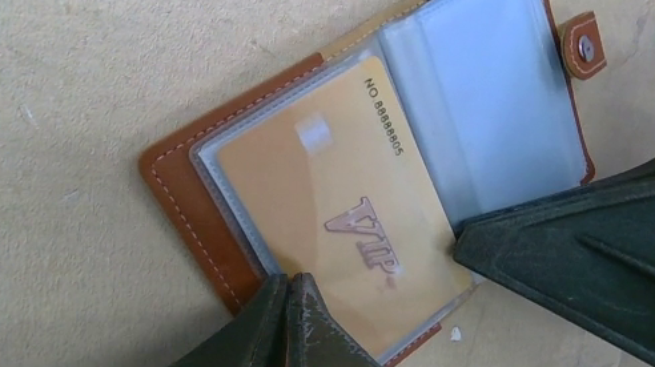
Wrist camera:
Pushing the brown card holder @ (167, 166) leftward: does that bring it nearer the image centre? no
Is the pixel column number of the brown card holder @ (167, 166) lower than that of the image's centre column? yes
